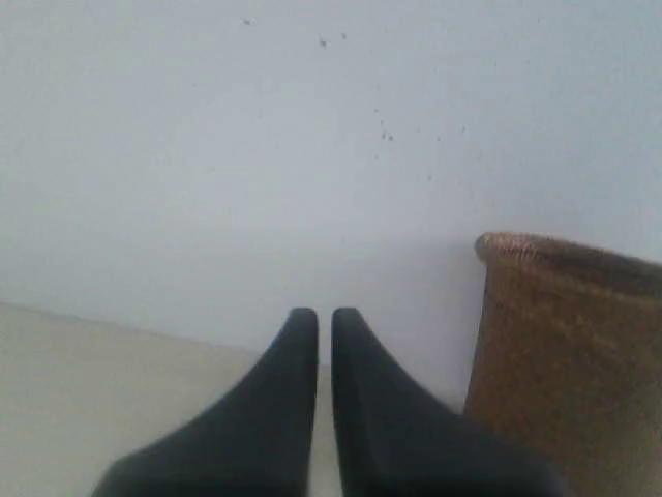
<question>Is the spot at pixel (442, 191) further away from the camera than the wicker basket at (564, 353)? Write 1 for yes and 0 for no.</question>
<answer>1</answer>
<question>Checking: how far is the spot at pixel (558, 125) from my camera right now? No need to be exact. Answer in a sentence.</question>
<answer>The range from the camera to the spot at pixel (558, 125) is 63 cm.</answer>
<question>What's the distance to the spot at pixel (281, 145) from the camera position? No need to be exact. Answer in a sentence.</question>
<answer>The z-distance from the camera to the spot at pixel (281, 145) is 64 cm.</answer>
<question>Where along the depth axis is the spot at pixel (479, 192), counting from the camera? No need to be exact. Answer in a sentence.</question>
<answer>In this image, the depth of the spot at pixel (479, 192) is roughly 64 cm.</answer>
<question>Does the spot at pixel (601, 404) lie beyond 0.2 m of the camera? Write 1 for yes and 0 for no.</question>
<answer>1</answer>
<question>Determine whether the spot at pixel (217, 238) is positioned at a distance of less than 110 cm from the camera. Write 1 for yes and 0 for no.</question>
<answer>1</answer>
